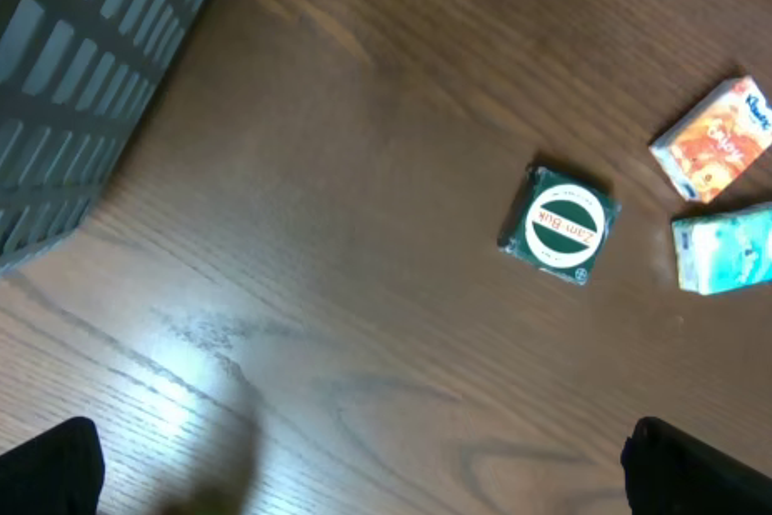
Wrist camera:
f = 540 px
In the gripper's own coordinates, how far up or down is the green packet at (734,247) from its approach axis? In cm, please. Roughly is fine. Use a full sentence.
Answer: In the gripper frame, the vertical correction needed to align with the green packet at (734,247) is 8cm down.
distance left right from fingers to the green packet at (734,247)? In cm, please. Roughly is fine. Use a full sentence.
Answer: To be in line with the green packet at (734,247), the fingertips should slide 26cm right.
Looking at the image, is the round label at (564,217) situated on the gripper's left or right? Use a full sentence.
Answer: To bring the tool in line with the round label at (564,217), nudge it right.
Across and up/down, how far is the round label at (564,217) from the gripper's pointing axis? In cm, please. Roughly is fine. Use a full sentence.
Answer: The sideways and vertical offset from the gripper's axis to the round label at (564,217) is 14cm right and 6cm down.
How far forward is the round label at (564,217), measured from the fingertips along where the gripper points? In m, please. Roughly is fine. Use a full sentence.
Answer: Projected onto the approach axis, the distance from the fingertips to the round label at (564,217) comes to 0.27m.
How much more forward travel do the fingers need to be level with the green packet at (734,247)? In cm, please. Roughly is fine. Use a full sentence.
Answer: The fingertips would draw even with the green packet at (734,247) after a forward move of 26cm.
